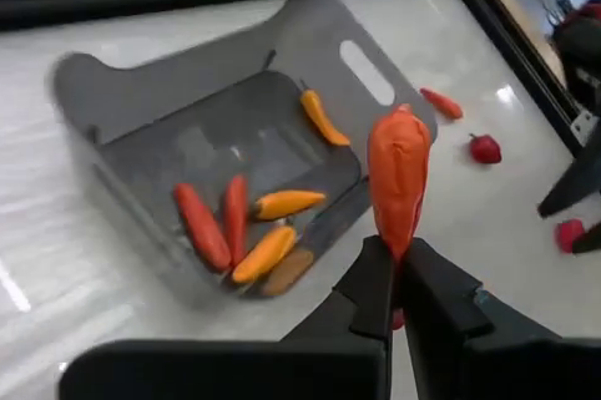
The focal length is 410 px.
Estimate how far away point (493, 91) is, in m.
0.52
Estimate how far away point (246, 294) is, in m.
0.25
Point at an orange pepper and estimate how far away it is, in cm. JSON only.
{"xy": [398, 146], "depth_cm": 9.1}
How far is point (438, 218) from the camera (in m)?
0.37
